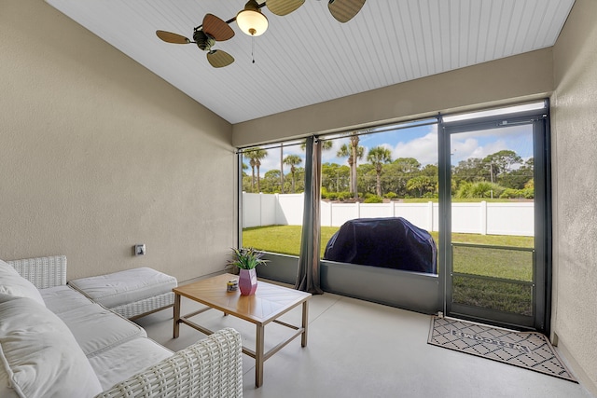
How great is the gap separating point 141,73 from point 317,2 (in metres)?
2.75

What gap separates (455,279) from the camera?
312cm

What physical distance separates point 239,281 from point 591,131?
3062mm

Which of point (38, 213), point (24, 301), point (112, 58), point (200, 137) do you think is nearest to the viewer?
point (24, 301)

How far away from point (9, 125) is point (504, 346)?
17.8 ft

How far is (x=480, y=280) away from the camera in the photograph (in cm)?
301

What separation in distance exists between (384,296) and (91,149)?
4.22 meters

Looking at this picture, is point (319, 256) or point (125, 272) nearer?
point (125, 272)

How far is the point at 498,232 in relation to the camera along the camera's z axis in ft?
9.58

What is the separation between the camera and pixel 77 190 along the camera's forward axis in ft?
10.3

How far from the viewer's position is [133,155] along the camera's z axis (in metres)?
3.62

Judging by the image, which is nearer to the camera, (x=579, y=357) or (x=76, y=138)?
(x=579, y=357)

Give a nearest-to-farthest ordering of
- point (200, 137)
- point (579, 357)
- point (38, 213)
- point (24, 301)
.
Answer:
1. point (24, 301)
2. point (579, 357)
3. point (38, 213)
4. point (200, 137)

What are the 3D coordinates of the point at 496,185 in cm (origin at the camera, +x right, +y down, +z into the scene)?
(222, -15, 292)

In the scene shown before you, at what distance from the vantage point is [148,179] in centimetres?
377

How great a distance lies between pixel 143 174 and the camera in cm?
371

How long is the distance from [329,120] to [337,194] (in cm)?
115

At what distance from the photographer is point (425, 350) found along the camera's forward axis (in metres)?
2.45

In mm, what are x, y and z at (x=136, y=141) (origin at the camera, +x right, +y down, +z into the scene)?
(-2266, -810, 3650)

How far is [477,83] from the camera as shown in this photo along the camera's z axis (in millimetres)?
2871

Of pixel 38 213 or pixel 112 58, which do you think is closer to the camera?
pixel 38 213

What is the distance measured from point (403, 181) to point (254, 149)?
8.94 feet

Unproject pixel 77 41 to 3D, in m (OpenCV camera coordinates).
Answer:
(-2.67, -1.91, 3.16)
